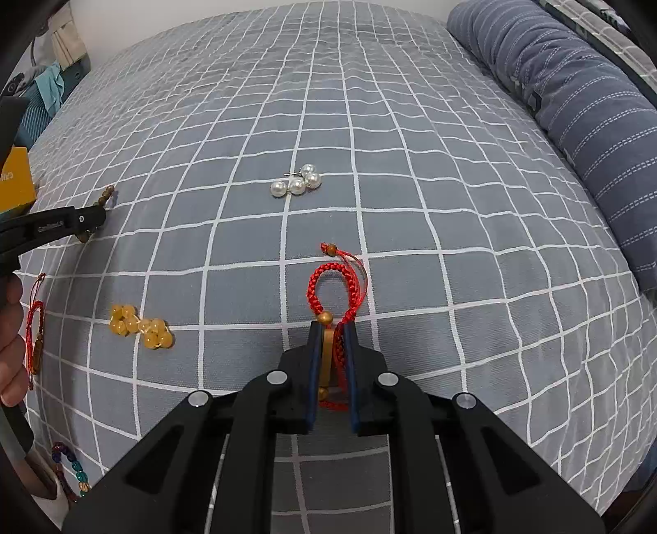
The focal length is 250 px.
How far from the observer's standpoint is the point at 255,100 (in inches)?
10.02

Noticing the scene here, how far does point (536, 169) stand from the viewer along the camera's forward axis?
22.6 centimetres

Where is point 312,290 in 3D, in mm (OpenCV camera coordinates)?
(-13, 13, 140)

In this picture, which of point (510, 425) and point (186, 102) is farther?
point (186, 102)

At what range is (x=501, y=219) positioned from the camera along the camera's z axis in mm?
176

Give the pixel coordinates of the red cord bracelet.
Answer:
(337, 288)

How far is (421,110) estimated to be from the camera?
0.846 ft

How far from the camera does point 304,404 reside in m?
0.065

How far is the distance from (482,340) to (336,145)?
0.194 metres

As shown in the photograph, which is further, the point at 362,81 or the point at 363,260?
the point at 362,81

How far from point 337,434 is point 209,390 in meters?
0.072

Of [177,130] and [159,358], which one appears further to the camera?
[177,130]

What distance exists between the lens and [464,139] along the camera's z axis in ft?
0.768

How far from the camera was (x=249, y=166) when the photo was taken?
191 mm

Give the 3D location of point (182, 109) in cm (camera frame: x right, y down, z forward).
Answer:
(-21.2, -22.1, 25.2)

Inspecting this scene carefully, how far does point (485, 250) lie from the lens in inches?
6.34

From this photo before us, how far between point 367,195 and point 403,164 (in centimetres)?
5.4
